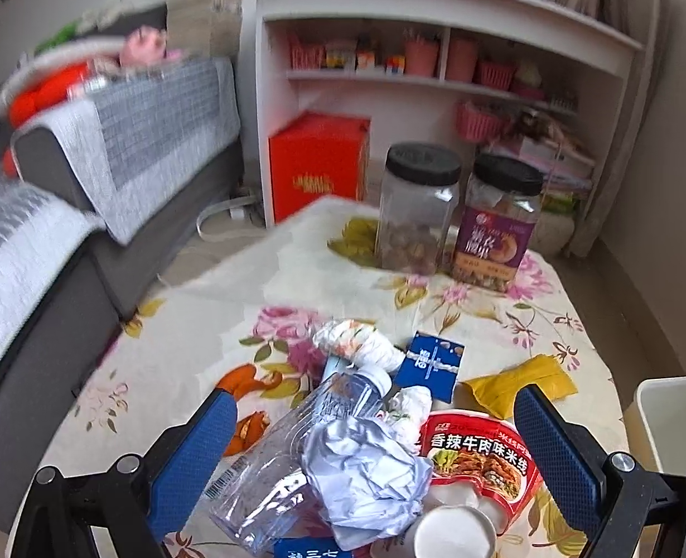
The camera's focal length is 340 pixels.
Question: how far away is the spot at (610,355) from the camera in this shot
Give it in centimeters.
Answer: The depth is 65.5 cm.

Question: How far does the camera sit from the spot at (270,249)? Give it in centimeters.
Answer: About 52.7 cm.

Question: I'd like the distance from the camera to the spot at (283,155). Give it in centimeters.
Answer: Close to 93.3 cm.

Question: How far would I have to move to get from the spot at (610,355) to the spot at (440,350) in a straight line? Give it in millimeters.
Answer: Close to 661 mm.

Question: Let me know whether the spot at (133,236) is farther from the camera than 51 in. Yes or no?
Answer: No.

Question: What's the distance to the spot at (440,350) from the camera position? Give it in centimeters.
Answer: Around 33.8 cm.

